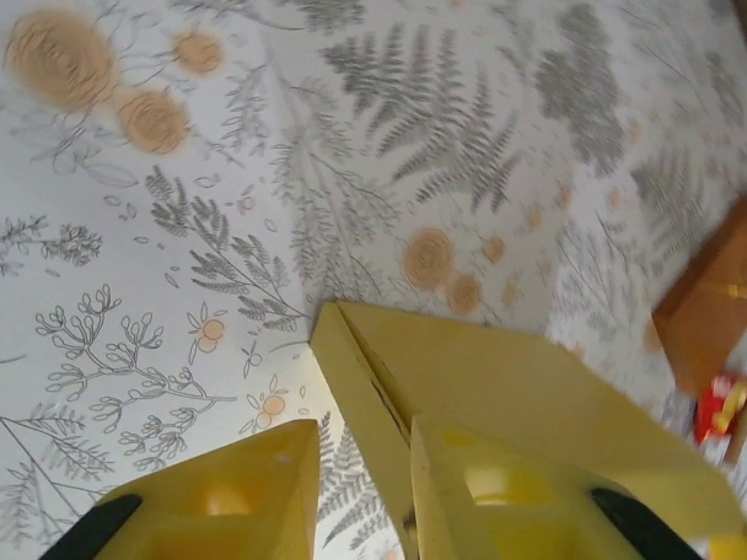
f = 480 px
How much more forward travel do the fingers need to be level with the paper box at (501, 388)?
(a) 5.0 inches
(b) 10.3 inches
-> (a)
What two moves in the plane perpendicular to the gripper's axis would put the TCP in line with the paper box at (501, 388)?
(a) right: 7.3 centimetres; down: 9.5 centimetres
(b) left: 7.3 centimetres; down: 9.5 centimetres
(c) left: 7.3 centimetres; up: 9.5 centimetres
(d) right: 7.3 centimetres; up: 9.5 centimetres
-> (a)
